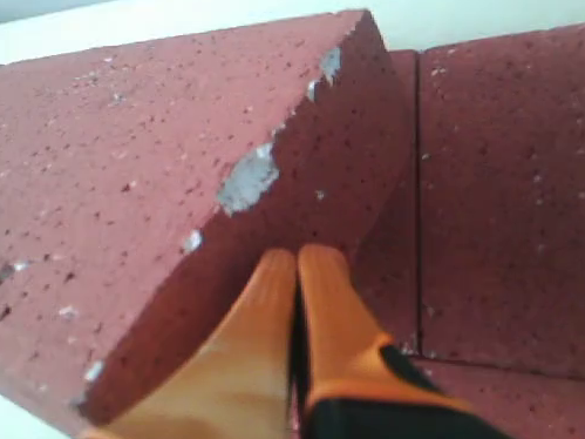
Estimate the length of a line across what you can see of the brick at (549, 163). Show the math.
Physical span ~ 11.2 cm
Edges: (549, 32), (549, 372)
Apparent span = 372 - 32 = 340 px
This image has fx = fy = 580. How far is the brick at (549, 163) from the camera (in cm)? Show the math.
Distance = focal length * physical span / apparent span = 580 * 11.2 / 340 = 19.1 cm
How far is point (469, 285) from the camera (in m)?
0.20
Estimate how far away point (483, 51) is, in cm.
21.3
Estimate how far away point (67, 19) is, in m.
0.44
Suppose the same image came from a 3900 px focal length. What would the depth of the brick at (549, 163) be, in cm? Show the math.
Distance = focal length * physical span / apparent span = 3900 * 11.2 / 340 = 128.5 cm
